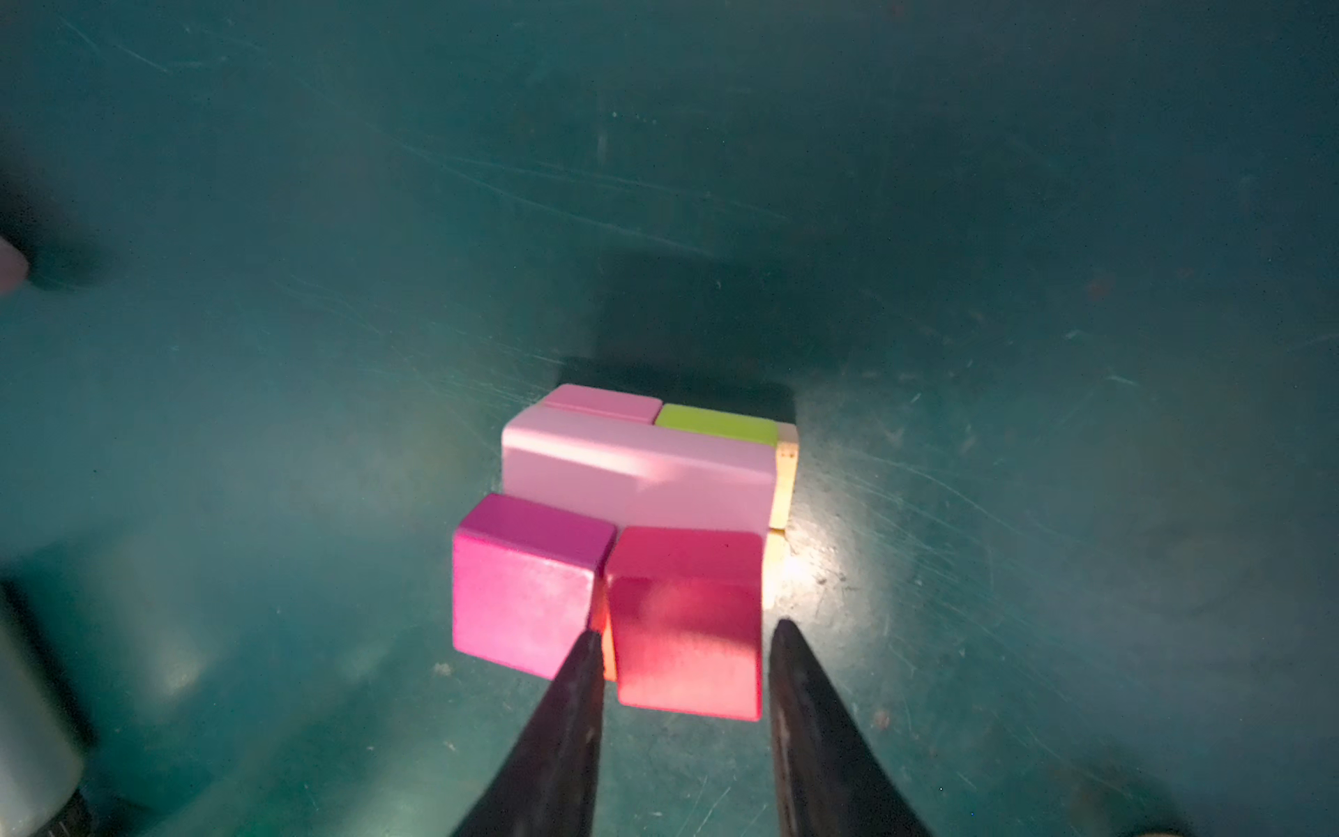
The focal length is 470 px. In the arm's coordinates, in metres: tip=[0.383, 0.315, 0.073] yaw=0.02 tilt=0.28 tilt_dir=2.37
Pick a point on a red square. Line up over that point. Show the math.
Red square: at (683, 623)
Where the gripper would land: (667, 653)
Gap right in the picture ≈ 0.003 m
Gap up in the picture ≈ 0.009 m
Picture right, in the arm's axes = (cos(yaw), sin(yaw)) = (cos(0.02), sin(0.02)) = (1.000, 0.020)
Picture up, in the arm's axes = (-sin(yaw), cos(yaw)) = (-0.020, 1.000)
Move = gap right × picture right + gap up × picture up = 0.003 × (1.000, 0.020) + 0.009 × (-0.020, 1.000) = (0.003, 0.009) m
Target = tip + move = (0.383, 0.315) + (0.003, 0.009) = (0.386, 0.324) m
Distance to move = √(0.003² + 0.009²) = 0.009 m
Lined up before the move (within 0.02 m)? 0.009 < 0.02, so yes
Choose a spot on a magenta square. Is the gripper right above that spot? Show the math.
Magenta square: at (526, 580)
Where the gripper would land: (667, 653)
Gap right in the picture ≈ -0.029 m
Gap up in the picture ≈ 0.014 m
Picture right, in the arm's axes = (cos(yaw), sin(yaw)) = (cos(0.02), sin(0.02)) = (1.000, 0.020)
Picture up, in the arm's axes = (-sin(yaw), cos(yaw)) = (-0.020, 1.000)
Move = gap right × picture right + gap up × picture up = -0.029 × (1.000, 0.020) + 0.014 × (-0.020, 1.000) = (-0.029, 0.013) m
Target = tip + move = (0.383, 0.315) + (-0.029, 0.013) = (0.354, 0.328) m
Distance to move = √((-0.029)² + 0.013²) = 0.032 m
Lined up (within 0.02 m)? 0.032 ≥ 0.02, so no
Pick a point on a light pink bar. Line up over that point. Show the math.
Light pink bar: at (637, 471)
Where the gripper would land: (667, 653)
Gap right in the picture ≈ -0.008 m
Gap up in the picture ≈ 0.031 m
Picture right, in the arm's axes = (cos(yaw), sin(yaw)) = (cos(0.02), sin(0.02)) = (1.000, 0.020)
Picture up, in the arm's axes = (-sin(yaw), cos(yaw)) = (-0.020, 1.000)
Move = gap right × picture right + gap up × picture up = -0.008 × (1.000, 0.020) + 0.031 × (-0.020, 1.000) = (-0.009, 0.031) m
Target = tip + move = (0.383, 0.315) + (-0.009, 0.031) = (0.374, 0.346) m
Distance to move = √((-0.009)² + 0.031²) = 0.032 m
Lined up before the move (within 0.02 m)? 0.032 ≥ 0.02, so no
